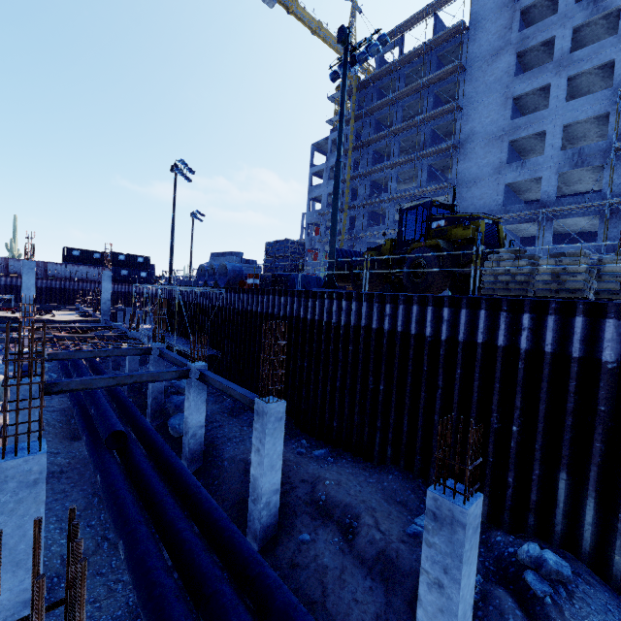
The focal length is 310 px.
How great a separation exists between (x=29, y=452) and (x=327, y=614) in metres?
6.58

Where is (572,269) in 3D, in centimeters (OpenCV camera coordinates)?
(659, -104, 780)

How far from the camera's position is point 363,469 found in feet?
34.8

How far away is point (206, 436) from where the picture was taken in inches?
556

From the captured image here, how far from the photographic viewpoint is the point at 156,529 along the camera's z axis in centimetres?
773

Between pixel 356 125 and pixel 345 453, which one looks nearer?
pixel 345 453

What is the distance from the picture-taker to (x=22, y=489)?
16.4ft

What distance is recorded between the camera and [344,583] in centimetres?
700

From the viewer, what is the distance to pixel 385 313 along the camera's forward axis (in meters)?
10.8

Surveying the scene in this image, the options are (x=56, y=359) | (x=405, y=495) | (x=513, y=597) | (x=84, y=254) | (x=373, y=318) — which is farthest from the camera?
(x=84, y=254)

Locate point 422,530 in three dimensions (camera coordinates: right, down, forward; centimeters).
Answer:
(280, 549, 776)

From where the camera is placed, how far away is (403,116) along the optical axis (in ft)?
134

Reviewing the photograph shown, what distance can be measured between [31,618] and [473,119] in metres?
40.7

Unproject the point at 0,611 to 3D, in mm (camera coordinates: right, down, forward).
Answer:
(-4906, 4768, 4914)

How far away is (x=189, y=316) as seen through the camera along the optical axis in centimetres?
2366

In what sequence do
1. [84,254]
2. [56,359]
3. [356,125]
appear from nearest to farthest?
[56,359] < [356,125] < [84,254]

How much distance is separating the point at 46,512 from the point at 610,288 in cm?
1753

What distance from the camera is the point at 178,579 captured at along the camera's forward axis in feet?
25.9

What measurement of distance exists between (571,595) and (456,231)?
1016cm

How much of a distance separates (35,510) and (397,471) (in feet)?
29.6

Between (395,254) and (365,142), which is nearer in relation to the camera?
(395,254)

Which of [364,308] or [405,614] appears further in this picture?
[364,308]

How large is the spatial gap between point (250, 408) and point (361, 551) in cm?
454
